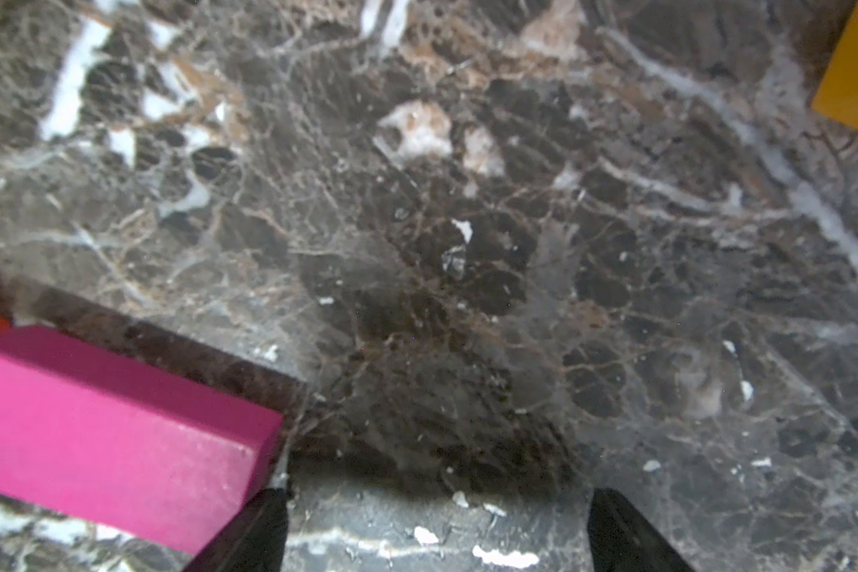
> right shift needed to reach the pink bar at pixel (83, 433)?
No.
